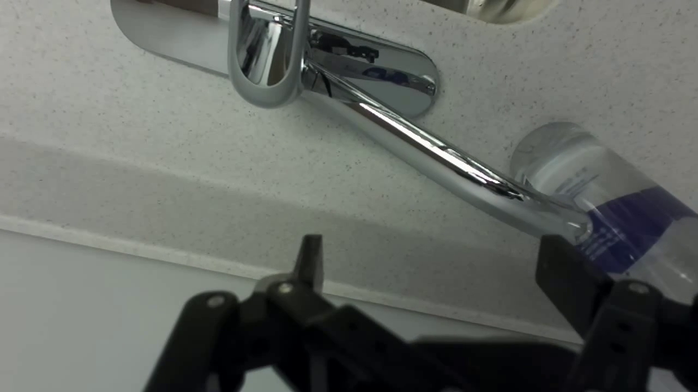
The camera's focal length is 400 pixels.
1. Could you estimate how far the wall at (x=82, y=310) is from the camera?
0.245 m
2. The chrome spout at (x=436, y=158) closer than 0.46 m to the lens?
yes
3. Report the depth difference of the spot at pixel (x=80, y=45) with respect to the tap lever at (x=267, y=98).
0.075 m
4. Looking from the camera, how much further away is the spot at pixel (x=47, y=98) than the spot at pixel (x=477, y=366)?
0.236 m
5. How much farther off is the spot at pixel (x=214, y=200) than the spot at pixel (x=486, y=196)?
0.127 m
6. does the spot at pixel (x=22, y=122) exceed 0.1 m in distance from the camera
yes
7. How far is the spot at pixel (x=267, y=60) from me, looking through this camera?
0.210 m
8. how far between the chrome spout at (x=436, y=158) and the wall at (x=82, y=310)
0.234 m
